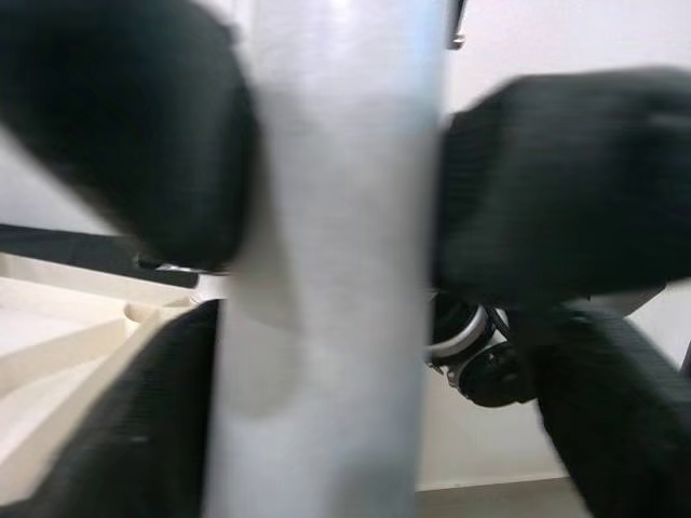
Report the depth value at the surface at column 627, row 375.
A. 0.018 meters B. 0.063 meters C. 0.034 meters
B

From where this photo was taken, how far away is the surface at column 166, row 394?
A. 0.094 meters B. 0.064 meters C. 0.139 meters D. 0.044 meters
B

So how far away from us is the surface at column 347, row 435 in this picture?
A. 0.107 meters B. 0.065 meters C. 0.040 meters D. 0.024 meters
B

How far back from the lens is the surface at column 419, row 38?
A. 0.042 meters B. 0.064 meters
B

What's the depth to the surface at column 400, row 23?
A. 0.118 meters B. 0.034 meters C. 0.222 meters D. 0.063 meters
D

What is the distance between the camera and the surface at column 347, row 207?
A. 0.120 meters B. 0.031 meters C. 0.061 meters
C

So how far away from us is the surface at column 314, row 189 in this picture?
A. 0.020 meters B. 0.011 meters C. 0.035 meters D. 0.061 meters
D

